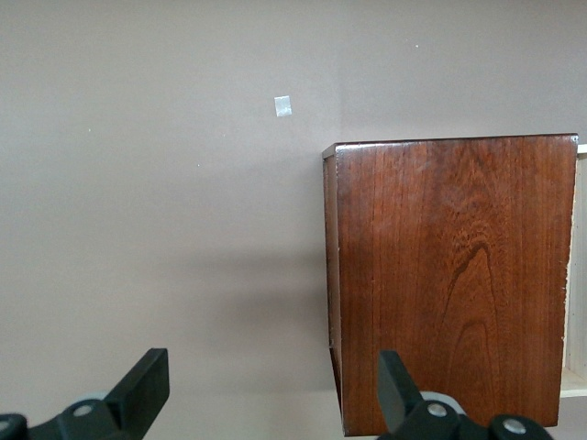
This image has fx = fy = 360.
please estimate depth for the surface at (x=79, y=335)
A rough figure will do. 62 centimetres
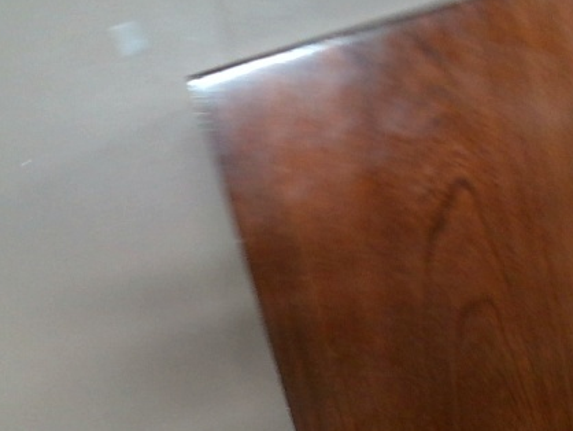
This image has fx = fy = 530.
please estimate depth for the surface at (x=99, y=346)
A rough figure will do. 58 centimetres
